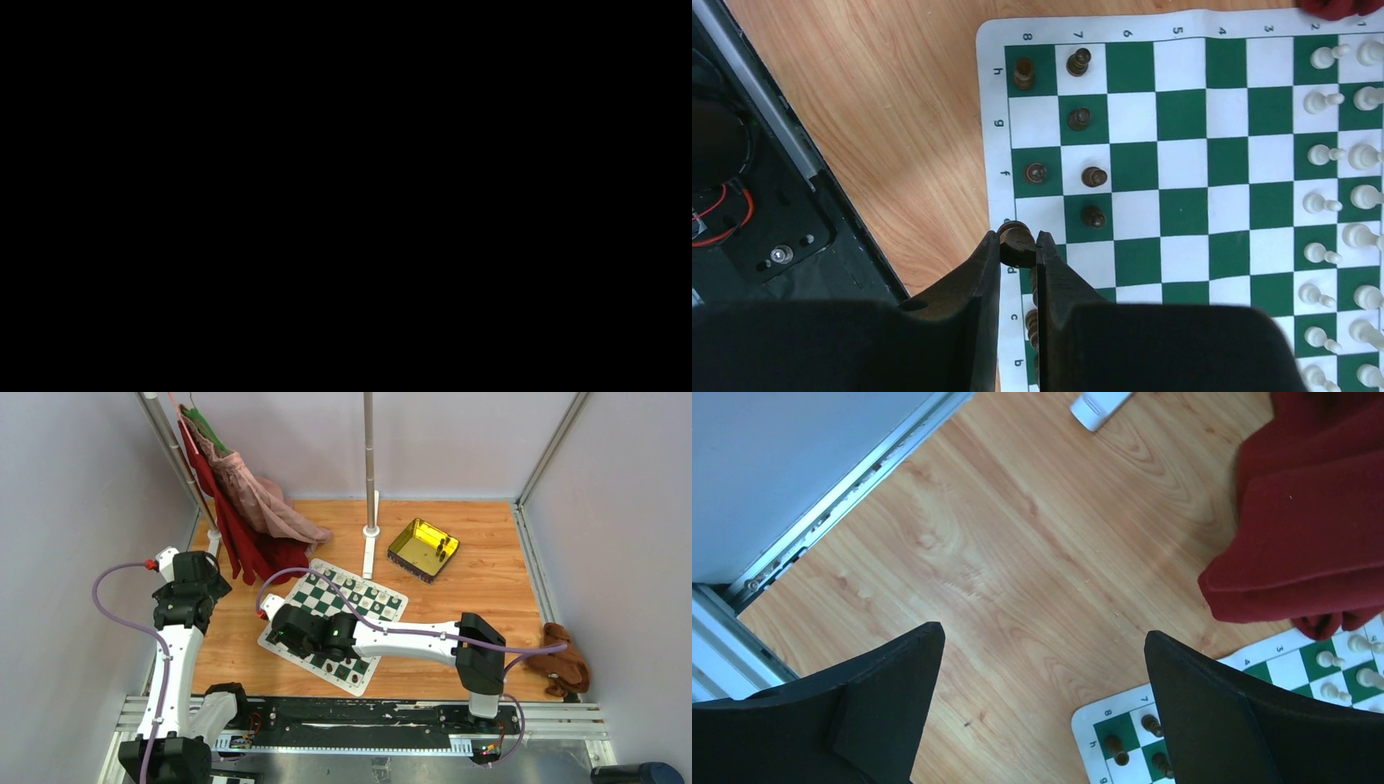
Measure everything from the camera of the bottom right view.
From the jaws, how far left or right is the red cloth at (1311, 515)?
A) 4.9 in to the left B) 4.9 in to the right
B)
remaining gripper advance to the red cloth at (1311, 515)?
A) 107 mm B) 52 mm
B)
